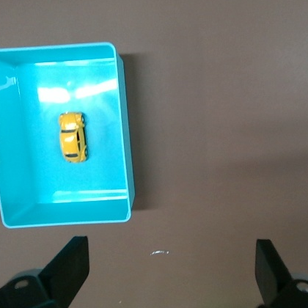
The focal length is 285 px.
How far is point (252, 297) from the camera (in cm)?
67.0
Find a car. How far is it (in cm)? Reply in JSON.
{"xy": [73, 136], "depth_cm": 56.3}
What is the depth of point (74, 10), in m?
0.561
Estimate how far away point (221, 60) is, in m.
0.583
